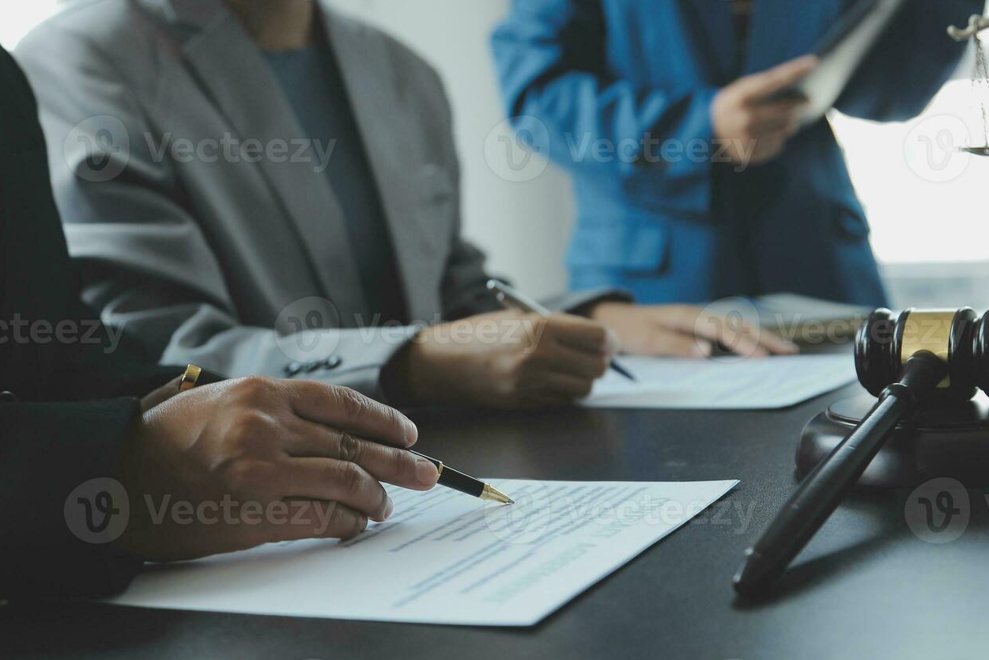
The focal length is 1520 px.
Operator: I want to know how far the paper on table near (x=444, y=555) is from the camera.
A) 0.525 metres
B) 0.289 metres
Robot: A) 0.525 metres
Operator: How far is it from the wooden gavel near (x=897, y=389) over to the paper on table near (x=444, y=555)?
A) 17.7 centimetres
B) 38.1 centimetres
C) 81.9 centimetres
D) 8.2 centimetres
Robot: A) 17.7 centimetres
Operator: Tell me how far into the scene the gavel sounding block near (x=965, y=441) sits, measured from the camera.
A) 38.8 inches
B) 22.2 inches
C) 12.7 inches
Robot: B) 22.2 inches
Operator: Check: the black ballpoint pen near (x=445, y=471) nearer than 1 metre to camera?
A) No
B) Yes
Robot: B) Yes
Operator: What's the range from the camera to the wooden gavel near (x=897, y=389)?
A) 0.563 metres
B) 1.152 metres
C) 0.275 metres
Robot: A) 0.563 metres
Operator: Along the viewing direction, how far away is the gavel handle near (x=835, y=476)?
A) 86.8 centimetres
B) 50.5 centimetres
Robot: B) 50.5 centimetres
